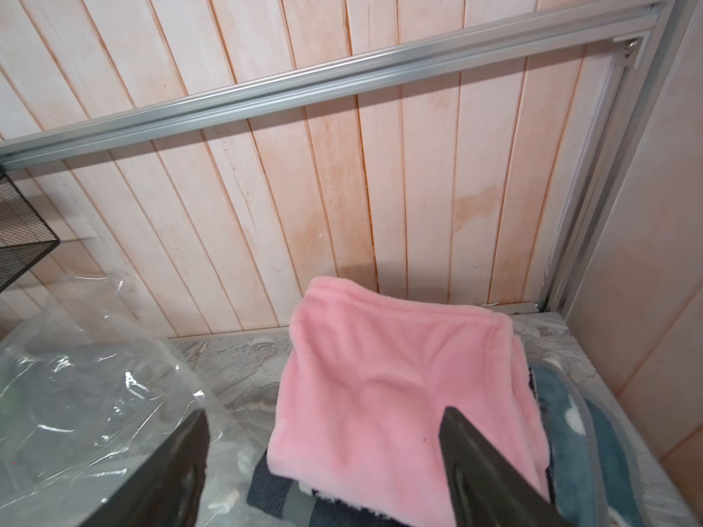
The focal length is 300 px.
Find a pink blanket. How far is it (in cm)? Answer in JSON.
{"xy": [387, 360], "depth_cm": 32.0}
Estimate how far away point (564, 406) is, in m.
0.339
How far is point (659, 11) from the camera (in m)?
0.263
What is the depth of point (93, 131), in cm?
37.1
